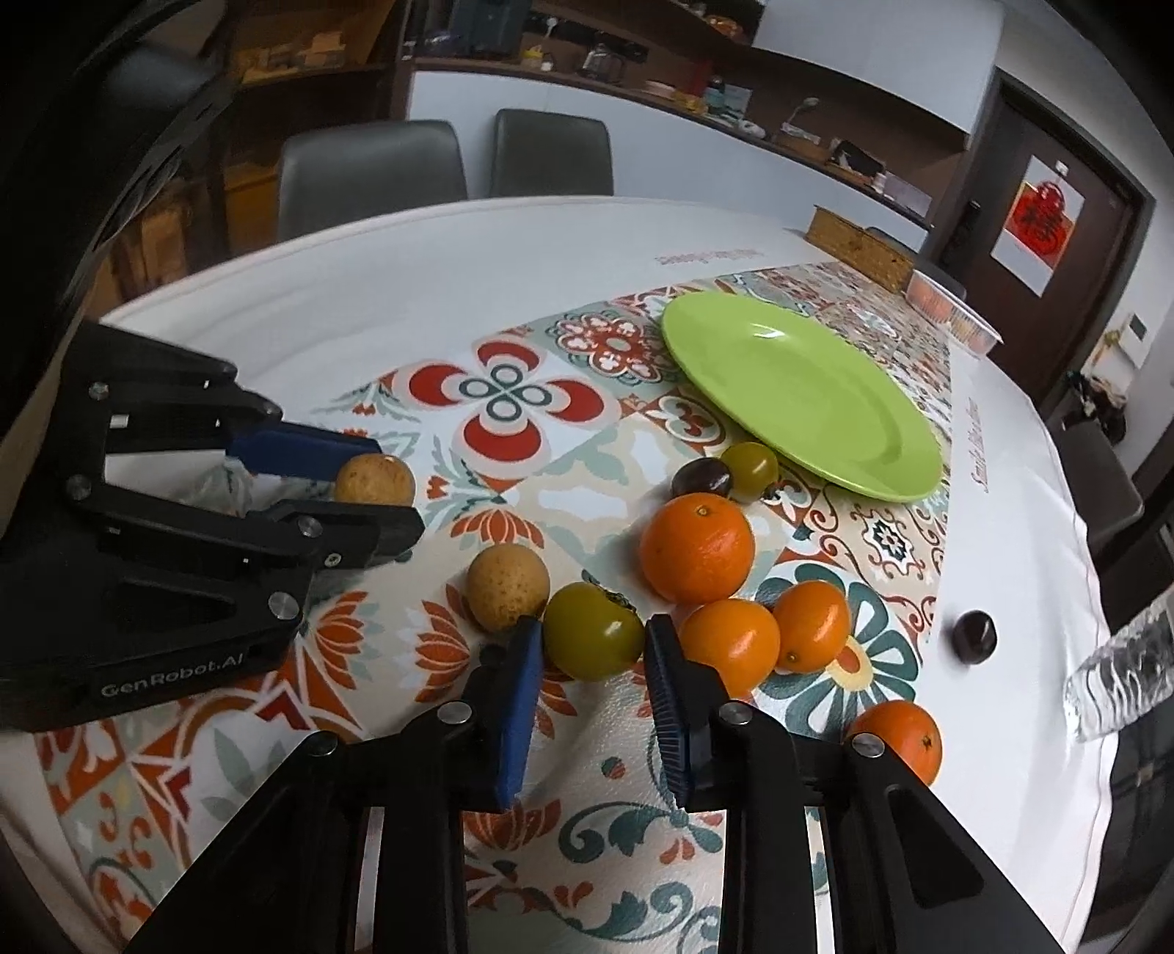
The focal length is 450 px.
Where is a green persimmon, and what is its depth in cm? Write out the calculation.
Location: (593, 632)
Opposite edges: (568, 674), (615, 592)
Size in the image = √((615 − 568)² + (674 − 592)²) = 95 px
Physical size ≈ 2.7 cm
Distance from the camera = focal length × physical size / size in the image = 450 × 2.7 / 95 = 12.8 cm
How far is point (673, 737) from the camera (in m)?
0.08
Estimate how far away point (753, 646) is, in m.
0.12
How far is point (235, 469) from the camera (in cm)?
15.2
